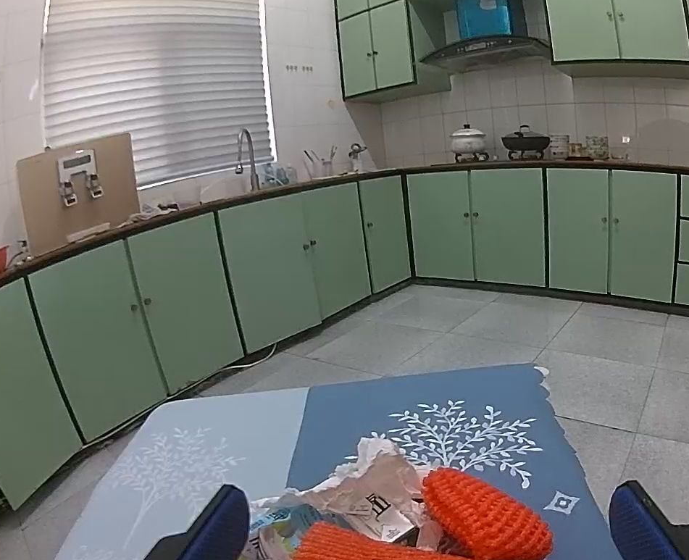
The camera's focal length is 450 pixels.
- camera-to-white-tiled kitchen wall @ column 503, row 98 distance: 2.7 metres
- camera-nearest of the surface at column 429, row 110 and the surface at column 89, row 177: the surface at column 89, row 177
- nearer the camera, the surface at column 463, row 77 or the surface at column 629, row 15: the surface at column 629, row 15
